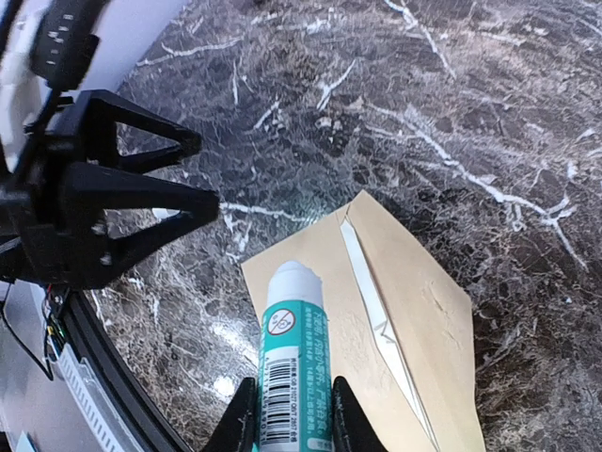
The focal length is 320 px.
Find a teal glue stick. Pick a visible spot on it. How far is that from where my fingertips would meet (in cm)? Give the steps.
Where the fingertips would meet: pixel (293, 390), depth ~ 9.4 cm
Teal glue stick: pixel (292, 362), depth ~ 8.6 cm
Forward = object depth - fingertip depth = 8.6 - 9.4 = -0.8 cm
Right of the fingertips ~ 0.0 cm
Down from the fingertips ~ -1.4 cm
Straight-line distance = sqrt(forward**2 + right**2 + down**2) = sqrt((-0.8)**2 + 0.0**2 + (-1.4)**2) = 1.6 cm
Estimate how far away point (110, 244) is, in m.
0.139
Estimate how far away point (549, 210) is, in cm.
18.5
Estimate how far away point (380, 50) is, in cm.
29.3
